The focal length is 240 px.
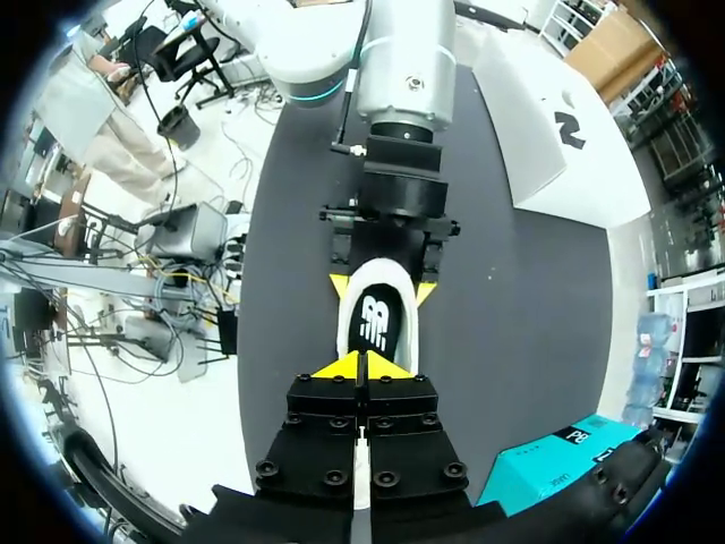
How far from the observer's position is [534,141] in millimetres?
242

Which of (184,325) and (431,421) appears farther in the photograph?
(184,325)

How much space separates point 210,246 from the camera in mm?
890

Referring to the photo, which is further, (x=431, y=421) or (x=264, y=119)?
(x=264, y=119)

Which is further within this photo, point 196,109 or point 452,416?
point 196,109

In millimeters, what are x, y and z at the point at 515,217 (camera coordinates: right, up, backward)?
(242, 80, -322)

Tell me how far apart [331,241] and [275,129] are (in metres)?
0.237

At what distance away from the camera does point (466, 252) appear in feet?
1.025

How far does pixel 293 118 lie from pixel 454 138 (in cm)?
28.1

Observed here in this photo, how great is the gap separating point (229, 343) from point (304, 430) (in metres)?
1.051

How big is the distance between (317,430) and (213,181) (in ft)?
5.002

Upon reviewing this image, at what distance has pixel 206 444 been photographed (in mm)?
894

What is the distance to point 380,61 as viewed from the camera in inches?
6.15

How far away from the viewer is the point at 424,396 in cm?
7.3

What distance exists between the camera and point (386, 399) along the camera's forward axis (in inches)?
2.89

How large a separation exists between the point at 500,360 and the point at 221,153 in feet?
5.468

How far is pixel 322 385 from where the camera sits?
0.081 meters

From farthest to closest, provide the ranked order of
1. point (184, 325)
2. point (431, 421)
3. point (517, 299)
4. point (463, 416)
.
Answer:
point (184, 325) > point (517, 299) > point (463, 416) > point (431, 421)

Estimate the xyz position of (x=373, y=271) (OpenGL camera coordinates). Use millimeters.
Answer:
(8, -4, -205)

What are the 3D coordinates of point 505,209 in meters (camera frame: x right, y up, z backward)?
(0.223, 0.091, -0.324)

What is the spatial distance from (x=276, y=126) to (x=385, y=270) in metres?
0.339

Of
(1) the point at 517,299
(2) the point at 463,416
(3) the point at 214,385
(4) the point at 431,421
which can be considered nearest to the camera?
(4) the point at 431,421

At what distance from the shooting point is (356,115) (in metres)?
0.352
